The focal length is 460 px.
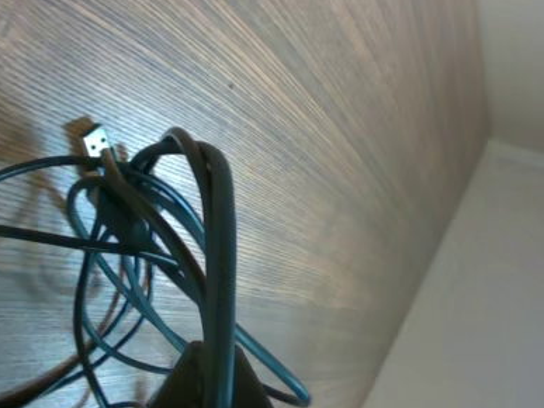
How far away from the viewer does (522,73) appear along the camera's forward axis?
2.211 ft

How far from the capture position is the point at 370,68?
1.272 feet

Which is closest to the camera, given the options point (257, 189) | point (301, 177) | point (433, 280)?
point (257, 189)

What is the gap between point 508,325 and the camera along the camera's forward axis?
33.37 inches

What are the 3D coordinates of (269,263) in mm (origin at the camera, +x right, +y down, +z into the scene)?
(-3, 48, 366)

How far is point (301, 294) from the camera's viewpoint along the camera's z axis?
1.458 feet

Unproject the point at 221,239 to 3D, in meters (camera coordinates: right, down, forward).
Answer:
(-0.008, 0.006, 0.074)

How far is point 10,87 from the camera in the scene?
153 mm

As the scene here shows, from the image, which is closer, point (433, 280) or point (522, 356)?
point (522, 356)

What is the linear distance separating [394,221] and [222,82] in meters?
0.411

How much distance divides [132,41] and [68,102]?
0.039 m

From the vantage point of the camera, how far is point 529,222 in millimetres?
876

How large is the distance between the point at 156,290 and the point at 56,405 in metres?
0.080

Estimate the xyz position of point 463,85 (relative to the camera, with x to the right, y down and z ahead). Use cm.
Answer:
(25.1, -15.8, 63.5)

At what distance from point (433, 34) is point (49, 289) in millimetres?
435

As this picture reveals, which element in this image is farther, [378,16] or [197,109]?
[378,16]

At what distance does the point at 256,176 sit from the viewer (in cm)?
30.7

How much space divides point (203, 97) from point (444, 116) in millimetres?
461

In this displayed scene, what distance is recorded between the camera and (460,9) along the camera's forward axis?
51.4cm

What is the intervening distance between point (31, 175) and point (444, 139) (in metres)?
0.595

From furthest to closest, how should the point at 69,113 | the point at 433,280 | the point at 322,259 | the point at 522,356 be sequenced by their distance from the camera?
1. the point at 433,280
2. the point at 522,356
3. the point at 322,259
4. the point at 69,113

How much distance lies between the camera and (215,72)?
9.39 inches

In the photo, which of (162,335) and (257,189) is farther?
(257,189)
